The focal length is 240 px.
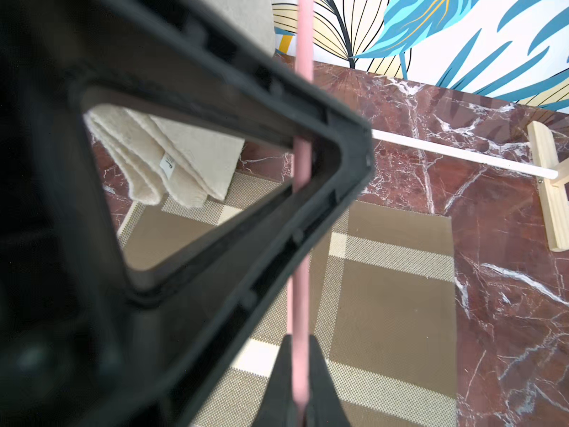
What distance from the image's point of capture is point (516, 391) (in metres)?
0.26

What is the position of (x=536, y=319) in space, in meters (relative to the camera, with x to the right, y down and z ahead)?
(0.324, 0.126, 0.290)

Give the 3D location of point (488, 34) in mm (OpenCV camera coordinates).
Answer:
(343, -280, 377)

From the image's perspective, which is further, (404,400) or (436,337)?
(436,337)

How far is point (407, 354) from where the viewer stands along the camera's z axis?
0.28 m

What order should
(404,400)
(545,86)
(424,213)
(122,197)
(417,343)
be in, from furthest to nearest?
1. (545,86)
2. (122,197)
3. (424,213)
4. (417,343)
5. (404,400)

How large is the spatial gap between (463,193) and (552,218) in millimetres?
121

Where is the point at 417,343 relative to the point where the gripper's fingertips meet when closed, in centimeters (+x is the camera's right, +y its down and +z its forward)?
(15.7, 9.9, 19.0)

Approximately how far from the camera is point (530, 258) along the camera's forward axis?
0.32m

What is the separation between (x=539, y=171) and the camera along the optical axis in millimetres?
347

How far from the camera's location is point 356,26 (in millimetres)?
429

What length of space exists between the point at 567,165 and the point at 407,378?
14.70 inches

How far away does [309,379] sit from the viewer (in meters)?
0.07

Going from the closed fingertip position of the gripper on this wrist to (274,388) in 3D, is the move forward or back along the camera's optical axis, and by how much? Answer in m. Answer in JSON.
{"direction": "back", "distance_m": 0.028}

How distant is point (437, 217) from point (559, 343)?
7.67 inches

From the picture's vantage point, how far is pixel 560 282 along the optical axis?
12.01 inches

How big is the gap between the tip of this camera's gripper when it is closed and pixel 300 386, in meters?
0.03

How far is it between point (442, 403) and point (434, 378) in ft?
0.07

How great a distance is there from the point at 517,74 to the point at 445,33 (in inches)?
6.16

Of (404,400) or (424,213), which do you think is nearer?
(404,400)

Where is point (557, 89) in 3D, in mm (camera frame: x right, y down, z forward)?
(502, -212, 407)

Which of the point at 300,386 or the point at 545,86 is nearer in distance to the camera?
the point at 300,386

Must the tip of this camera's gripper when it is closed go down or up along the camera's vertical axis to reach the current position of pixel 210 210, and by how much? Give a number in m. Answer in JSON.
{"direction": "up", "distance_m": 0.053}

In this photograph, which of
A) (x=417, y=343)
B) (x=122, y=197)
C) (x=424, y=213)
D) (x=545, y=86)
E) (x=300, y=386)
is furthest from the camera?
(x=545, y=86)

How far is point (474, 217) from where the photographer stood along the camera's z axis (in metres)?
0.35

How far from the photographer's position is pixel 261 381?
0.889 ft
